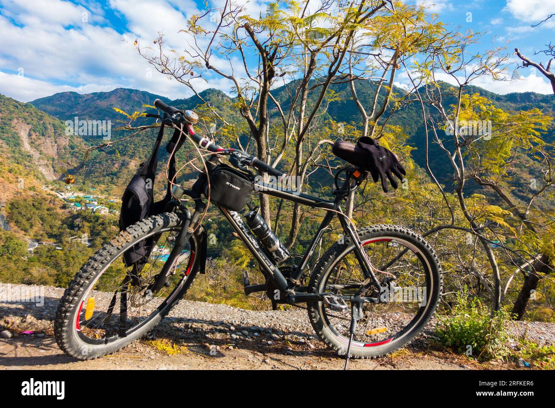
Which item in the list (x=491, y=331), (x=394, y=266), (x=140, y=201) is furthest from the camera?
(x=394, y=266)

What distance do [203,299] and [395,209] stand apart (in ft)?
30.4

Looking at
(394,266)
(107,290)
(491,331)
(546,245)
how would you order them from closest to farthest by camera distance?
(491,331) → (107,290) → (394,266) → (546,245)

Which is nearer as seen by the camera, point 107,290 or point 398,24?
point 107,290

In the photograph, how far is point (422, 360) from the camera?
254 cm

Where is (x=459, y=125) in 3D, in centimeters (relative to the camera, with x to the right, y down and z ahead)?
(451, -195, 709)

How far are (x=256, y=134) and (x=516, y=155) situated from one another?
7.38 m

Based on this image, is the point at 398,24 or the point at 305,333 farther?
the point at 398,24

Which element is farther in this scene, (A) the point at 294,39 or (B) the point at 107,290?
(A) the point at 294,39

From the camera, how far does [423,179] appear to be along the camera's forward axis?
2011 centimetres

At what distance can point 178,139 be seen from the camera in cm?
225

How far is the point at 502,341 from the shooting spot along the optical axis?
2.60 meters

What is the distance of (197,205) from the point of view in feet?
7.38

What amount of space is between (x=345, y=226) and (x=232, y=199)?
3.19ft

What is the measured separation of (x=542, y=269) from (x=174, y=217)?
11072 mm

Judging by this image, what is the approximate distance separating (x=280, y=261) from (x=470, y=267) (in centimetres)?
855

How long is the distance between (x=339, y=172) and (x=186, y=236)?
4.43 ft

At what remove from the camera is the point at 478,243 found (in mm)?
13781

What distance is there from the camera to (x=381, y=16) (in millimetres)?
4539

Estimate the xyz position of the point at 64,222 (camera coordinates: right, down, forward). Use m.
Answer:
(-27.19, 2.31, 36.47)

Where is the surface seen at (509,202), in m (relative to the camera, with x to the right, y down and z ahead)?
(7.01, -0.06, 8.66)

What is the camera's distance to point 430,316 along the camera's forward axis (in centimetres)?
269

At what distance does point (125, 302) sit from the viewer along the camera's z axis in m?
2.37
